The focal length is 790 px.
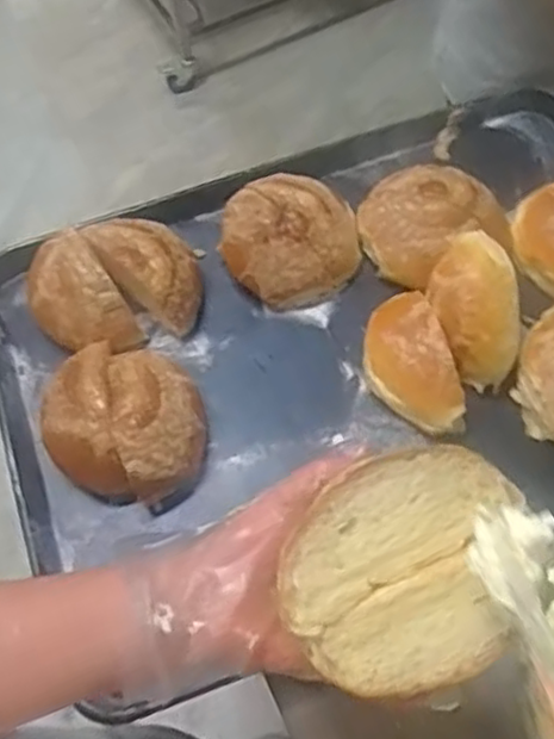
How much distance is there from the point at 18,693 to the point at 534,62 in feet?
2.79

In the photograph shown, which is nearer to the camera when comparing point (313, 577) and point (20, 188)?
point (313, 577)

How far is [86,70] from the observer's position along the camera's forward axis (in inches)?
81.07

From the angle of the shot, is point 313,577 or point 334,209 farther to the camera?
point 334,209

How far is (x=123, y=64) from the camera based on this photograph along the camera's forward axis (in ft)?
6.72

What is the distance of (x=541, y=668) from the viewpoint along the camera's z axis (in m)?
0.36

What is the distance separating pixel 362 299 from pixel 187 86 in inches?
59.06

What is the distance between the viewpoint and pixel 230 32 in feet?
6.38

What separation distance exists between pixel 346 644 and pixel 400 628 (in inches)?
1.11

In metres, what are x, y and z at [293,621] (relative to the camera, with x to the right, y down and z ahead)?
(0.009, 0.118, 0.396)

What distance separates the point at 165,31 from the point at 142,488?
1.72 meters

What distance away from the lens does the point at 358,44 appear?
2.04m

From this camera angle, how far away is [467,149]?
91.2 cm

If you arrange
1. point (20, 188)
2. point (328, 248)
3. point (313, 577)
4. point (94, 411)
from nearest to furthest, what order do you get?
point (313, 577) → point (94, 411) → point (328, 248) → point (20, 188)

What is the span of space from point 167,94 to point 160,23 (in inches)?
7.90

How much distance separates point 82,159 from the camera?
76.04 inches

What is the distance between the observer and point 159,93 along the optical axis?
202.1 centimetres

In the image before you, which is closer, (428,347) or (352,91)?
(428,347)

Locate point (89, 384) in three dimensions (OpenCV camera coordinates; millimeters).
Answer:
(-141, 8, 612)

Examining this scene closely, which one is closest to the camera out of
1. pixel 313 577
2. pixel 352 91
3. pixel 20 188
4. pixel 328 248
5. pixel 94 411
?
pixel 313 577

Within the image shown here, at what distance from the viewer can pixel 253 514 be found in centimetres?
43.4

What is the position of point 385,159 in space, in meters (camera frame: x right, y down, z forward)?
(0.111, -0.216, 0.781)

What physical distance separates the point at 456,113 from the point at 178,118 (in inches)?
51.65
